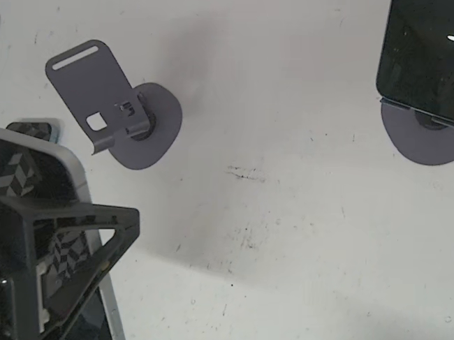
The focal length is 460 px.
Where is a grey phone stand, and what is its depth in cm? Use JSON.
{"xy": [130, 117], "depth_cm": 40.8}
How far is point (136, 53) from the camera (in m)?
0.505
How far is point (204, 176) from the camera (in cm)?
42.6
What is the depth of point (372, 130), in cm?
39.1
